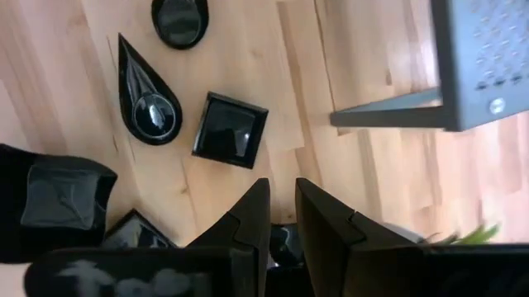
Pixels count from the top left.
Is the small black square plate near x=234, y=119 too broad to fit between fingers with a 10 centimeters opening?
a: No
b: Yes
a: No
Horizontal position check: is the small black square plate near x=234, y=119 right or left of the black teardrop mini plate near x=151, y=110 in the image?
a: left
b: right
b: right
